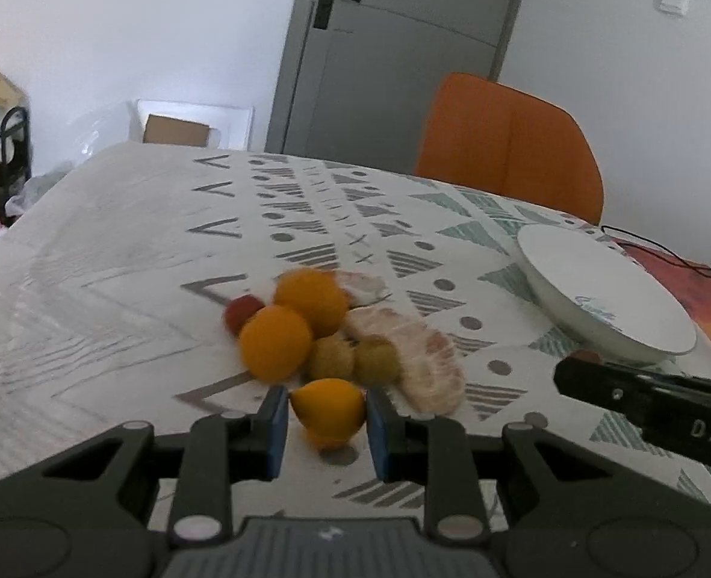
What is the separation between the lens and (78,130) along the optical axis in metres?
1.335

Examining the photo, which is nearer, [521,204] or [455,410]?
[455,410]

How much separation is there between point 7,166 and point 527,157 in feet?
5.717

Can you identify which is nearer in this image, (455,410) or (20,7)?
(455,410)

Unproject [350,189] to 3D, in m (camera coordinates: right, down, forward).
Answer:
(-0.005, -0.111, 0.490)

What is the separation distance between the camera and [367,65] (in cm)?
159.8

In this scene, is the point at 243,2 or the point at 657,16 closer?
the point at 657,16

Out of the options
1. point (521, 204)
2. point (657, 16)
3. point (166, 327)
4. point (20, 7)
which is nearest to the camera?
point (166, 327)

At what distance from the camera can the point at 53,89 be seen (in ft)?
4.388

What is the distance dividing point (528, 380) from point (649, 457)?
10.7cm

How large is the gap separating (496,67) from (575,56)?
0.475 m

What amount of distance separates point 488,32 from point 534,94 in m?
0.374

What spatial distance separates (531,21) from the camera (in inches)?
58.06

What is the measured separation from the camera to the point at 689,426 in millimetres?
109

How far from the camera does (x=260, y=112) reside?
1621 millimetres

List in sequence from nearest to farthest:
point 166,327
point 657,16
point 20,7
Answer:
point 166,327 → point 657,16 → point 20,7

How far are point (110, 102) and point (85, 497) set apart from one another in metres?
1.815

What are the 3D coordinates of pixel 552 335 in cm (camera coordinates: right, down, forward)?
(15.9, 3.7, 33.6)

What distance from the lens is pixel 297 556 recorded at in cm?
5.3

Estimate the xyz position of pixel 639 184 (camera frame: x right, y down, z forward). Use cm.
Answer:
(80.1, -29.1, 105.2)

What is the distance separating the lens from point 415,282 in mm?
354

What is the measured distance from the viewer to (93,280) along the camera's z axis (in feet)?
0.823

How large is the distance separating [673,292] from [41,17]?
6.774ft
